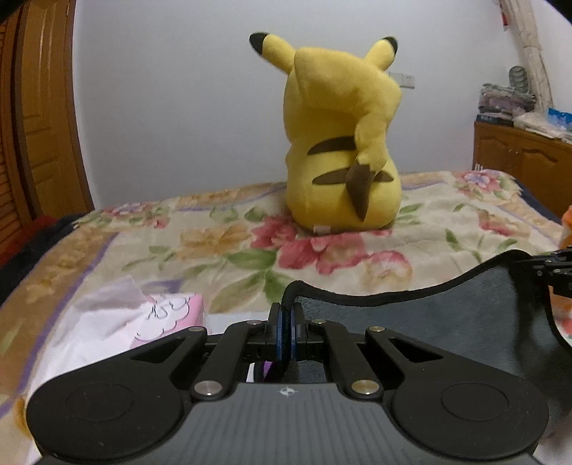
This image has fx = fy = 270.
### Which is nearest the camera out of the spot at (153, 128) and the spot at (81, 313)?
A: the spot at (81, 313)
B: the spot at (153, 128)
A: the spot at (81, 313)

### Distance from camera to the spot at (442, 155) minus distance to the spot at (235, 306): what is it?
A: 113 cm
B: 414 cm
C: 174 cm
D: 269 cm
A: 113 cm

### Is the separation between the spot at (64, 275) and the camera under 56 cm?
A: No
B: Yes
B: Yes

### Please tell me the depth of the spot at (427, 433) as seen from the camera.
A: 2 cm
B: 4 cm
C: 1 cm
B: 4 cm

